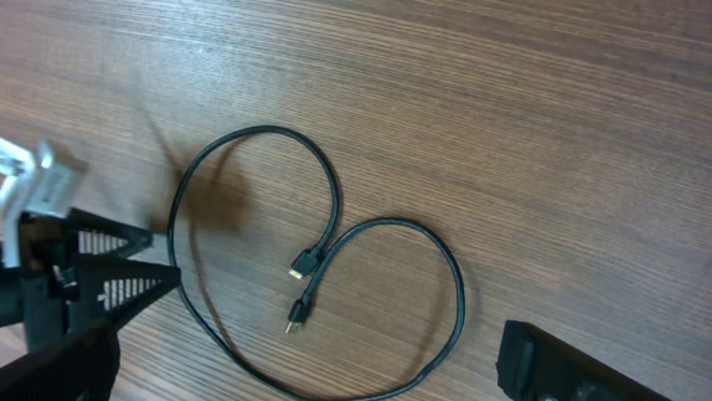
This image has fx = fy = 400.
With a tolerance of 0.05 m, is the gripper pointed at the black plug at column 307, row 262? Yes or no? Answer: no
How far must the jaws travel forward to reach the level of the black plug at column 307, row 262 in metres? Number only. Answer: 0.204
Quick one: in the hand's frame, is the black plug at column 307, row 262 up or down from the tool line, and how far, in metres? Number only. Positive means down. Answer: 0.118
